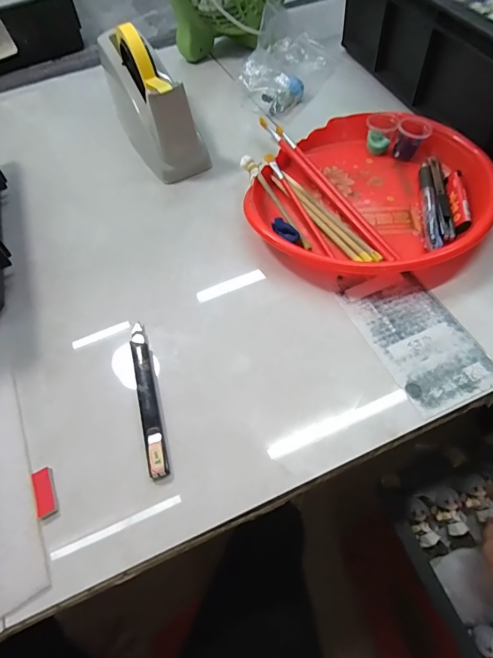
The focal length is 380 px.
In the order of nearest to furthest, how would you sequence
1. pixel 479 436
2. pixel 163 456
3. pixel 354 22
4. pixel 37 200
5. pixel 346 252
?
pixel 163 456 → pixel 346 252 → pixel 479 436 → pixel 37 200 → pixel 354 22

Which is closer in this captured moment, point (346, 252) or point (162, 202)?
point (346, 252)

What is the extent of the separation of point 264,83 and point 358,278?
360mm

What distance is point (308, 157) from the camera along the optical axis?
1.528ft

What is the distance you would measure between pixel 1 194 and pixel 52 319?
228mm

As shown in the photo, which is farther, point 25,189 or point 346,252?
point 25,189

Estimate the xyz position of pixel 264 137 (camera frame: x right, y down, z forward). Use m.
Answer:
(0.024, -0.262, 0.525)

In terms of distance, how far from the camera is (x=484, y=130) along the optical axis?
0.41 metres

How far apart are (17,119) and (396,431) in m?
0.73

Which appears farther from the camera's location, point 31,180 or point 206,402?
point 31,180

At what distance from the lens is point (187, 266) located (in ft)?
1.33

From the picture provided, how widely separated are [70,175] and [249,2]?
36.5 cm

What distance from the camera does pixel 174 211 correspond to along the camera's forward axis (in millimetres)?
456

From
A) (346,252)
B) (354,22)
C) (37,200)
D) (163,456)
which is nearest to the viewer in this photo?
(163,456)

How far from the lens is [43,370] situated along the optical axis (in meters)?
0.35

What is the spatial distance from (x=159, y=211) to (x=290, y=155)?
0.17 m

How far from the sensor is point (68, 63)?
0.71 metres

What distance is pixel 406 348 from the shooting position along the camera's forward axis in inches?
12.90

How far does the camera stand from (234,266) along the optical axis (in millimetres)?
398

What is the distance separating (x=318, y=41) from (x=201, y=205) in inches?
15.96

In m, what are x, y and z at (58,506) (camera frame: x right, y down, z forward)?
(-0.138, 0.131, 0.283)

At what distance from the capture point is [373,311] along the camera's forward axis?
352mm

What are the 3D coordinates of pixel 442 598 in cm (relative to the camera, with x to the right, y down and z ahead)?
(19.1, 26.3, 37.5)
